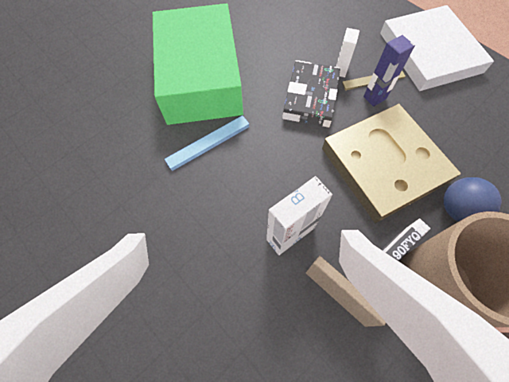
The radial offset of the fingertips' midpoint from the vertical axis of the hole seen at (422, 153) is 0.245 metres.
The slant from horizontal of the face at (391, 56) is 90°.
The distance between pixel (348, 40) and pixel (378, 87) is 0.068 metres.
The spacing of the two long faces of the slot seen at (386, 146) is 0.027 metres.
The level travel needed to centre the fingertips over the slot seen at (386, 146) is 0.221 metres.
